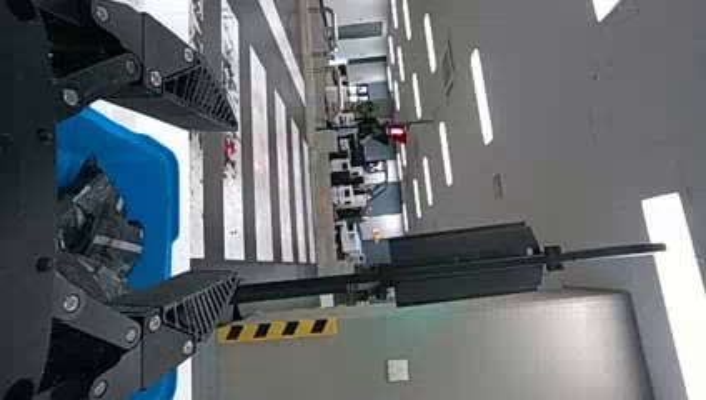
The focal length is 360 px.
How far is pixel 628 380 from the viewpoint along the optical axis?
2.188 meters

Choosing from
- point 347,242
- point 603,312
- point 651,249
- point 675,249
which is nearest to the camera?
point 651,249

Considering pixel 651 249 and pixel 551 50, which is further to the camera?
pixel 551 50

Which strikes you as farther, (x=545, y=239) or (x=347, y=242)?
(x=347, y=242)

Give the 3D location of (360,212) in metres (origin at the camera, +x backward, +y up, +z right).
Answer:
(-10.232, -0.398, 0.049)

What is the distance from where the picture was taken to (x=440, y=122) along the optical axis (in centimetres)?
674.5

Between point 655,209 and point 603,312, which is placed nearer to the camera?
point 655,209

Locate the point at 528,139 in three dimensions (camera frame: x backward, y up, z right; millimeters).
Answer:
(-3549, 584, 1674)

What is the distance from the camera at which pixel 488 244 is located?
69.22 inches

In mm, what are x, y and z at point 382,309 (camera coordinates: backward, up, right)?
(-2607, -799, 169)

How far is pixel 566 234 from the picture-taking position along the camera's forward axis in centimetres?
300.7

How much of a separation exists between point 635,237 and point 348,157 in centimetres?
782.0

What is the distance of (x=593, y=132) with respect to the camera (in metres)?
2.553

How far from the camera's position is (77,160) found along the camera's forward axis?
41.4 cm

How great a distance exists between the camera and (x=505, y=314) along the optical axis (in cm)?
230.5

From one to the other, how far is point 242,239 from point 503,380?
86.48 inches

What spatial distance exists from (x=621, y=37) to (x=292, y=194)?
13.131 feet

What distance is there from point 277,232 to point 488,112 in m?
2.957

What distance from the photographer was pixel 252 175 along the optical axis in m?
3.462

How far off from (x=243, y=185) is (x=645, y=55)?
9.749ft

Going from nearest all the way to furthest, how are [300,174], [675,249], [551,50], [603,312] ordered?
[675,249], [603,312], [551,50], [300,174]

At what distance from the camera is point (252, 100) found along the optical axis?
11.853ft

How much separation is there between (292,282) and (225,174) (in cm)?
144.6
